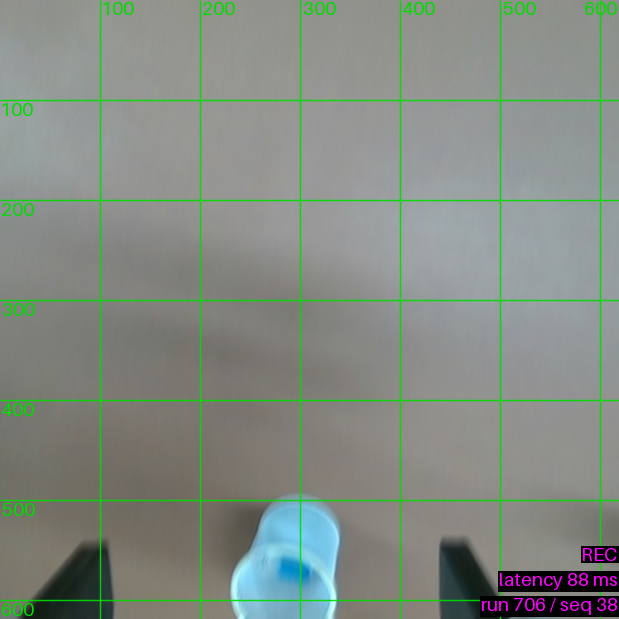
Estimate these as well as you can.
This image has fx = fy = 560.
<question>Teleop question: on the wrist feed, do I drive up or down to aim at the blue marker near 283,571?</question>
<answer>down</answer>
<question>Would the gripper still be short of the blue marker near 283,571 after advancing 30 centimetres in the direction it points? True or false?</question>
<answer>true</answer>
